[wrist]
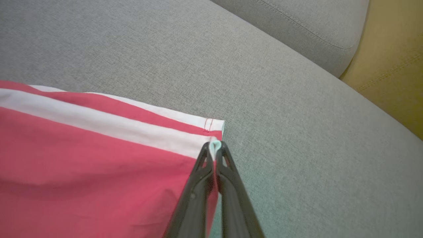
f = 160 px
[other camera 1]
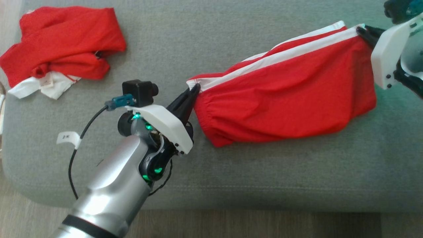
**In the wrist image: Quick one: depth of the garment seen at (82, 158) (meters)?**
approx. 0.128 meters

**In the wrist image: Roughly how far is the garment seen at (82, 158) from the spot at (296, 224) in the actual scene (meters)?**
approx. 0.217 meters

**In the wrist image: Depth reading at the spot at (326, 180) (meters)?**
approx. 0.203 meters

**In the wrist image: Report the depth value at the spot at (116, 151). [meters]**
approx. 0.138 meters

